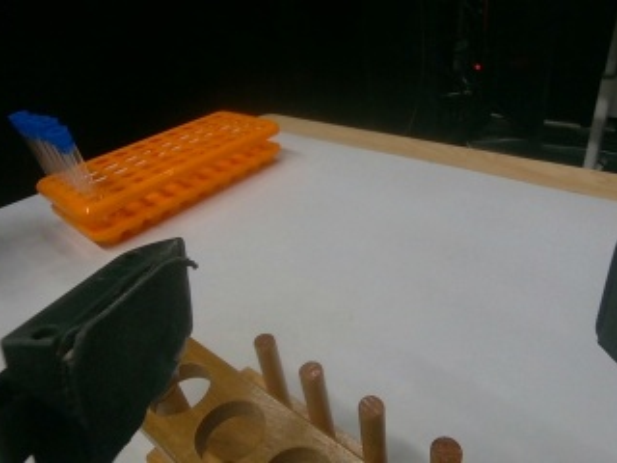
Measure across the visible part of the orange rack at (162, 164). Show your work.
Actual size ≈ 23.4 cm
Opposite edges: (64, 217), (275, 135)
Size in pixels = √((275 − 64)² + (217 − 135)²) = 226 px
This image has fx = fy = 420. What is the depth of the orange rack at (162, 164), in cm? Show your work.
Depth = focal length × actual size ÷ size in pixels = 420 × 23.4 ÷ 226 = 43.5 cm
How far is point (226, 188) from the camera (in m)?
0.486
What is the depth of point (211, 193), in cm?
47.7
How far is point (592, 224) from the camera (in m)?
0.353
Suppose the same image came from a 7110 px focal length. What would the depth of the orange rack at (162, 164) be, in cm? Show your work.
Depth = focal length × actual size ÷ size in pixels = 7110 × 23.4 ÷ 226 = 736.2 cm
